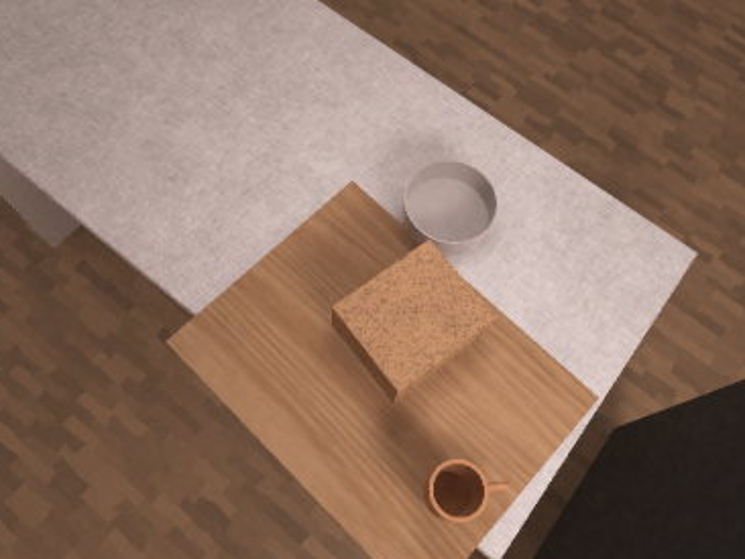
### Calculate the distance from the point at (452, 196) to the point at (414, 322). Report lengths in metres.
~0.25 m

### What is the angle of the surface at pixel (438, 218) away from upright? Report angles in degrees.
~90 degrees

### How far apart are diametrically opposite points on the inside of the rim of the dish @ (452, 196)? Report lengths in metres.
~0.13 m

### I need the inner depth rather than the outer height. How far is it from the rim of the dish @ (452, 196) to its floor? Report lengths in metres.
~0.04 m

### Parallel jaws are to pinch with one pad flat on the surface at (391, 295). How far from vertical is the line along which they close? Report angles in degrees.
~0 degrees

